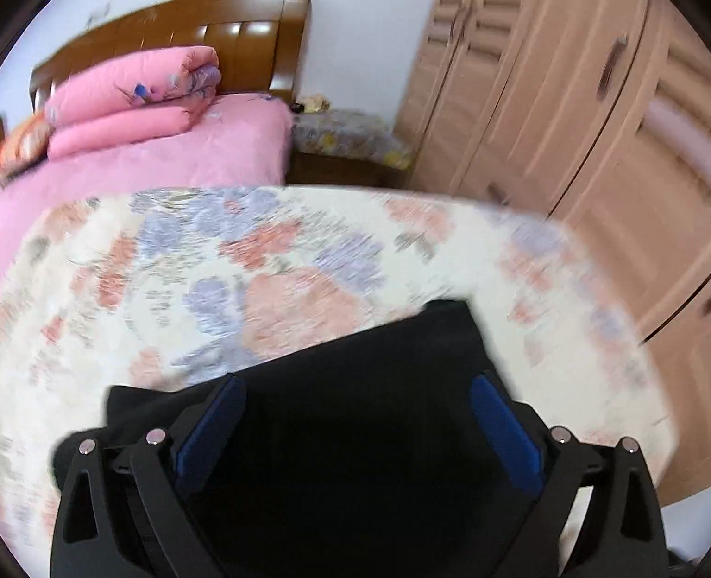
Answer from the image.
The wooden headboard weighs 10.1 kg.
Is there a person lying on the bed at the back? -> No, nobody is there
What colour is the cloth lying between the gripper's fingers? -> The cloth between the gripper's fingers is black.
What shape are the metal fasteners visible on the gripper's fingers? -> Small and round
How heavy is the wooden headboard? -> The wooden headboard weighs 10.1 kg.
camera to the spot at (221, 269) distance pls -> ~11 inches.
